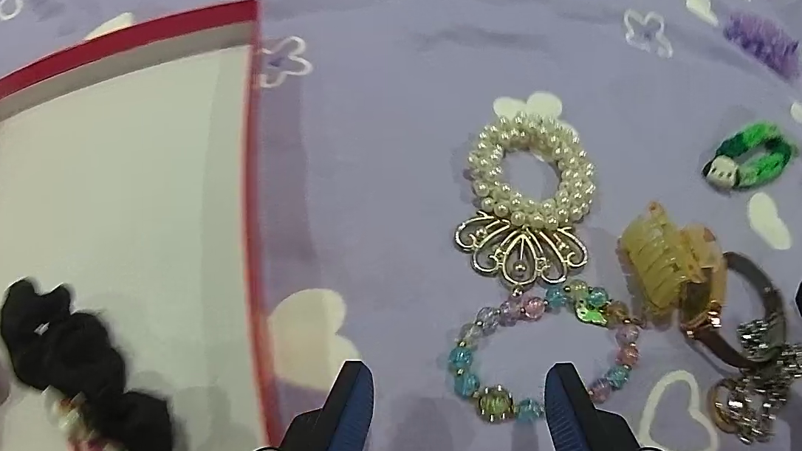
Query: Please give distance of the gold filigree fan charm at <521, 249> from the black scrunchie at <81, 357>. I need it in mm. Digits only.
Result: 169
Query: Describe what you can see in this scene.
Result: Jewellery and hair accessories are spread out on a patterned fabric, including a ring of pearl-like beads, a beaded bracelet, a claw clip and a watch. An open box on the left holds a dark, gathered fabric accessory. The tips of a gripper reach in from the bottom edge.
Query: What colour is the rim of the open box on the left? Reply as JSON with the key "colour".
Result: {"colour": "red"}
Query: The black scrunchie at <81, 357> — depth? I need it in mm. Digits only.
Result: 112
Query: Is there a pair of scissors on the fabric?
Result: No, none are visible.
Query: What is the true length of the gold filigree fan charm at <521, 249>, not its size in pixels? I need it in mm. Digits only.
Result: 53
